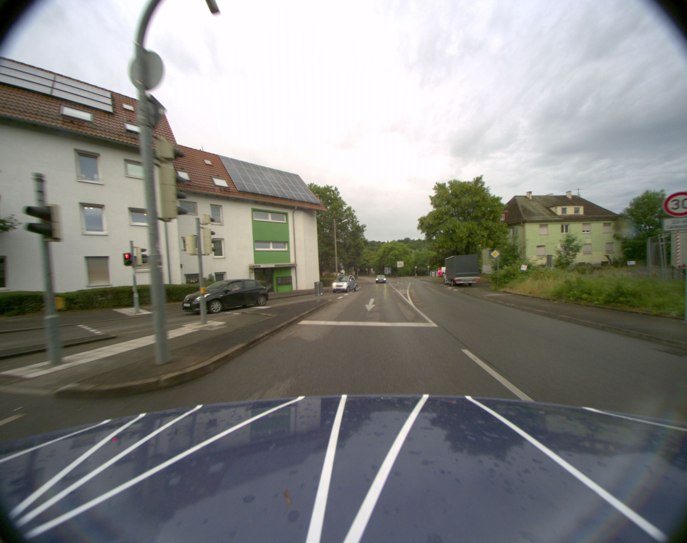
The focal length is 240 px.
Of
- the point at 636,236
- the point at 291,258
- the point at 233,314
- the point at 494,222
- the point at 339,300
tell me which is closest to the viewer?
the point at 233,314

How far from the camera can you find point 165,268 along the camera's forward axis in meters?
14.7

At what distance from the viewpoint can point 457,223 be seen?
1144 inches

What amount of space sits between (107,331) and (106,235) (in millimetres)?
8192

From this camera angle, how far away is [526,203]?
35.5 m

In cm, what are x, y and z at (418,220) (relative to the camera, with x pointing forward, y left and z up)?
(3431, -1042, 765)

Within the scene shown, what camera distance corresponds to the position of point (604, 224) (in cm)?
3453

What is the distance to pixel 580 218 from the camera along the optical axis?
1310 inches

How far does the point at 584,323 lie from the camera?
6.96 m

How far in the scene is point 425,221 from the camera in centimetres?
3099

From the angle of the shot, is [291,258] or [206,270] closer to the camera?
[206,270]

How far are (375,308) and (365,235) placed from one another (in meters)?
35.4

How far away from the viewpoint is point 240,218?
814 inches

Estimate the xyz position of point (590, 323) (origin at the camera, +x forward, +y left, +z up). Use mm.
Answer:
(6796, -6929, -1391)

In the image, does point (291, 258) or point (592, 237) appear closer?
point (291, 258)

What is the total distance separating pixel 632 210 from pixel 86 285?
56.5 m

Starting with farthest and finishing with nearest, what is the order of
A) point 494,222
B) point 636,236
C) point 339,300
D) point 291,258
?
point 636,236, point 494,222, point 291,258, point 339,300

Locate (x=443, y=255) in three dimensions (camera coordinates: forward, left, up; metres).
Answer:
(38.12, -15.62, 2.86)

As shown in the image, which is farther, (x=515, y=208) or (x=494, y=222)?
(x=515, y=208)

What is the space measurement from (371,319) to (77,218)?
15686 millimetres

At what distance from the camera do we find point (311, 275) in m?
26.1

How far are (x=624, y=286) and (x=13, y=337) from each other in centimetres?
1983

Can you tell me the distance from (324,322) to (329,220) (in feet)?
107
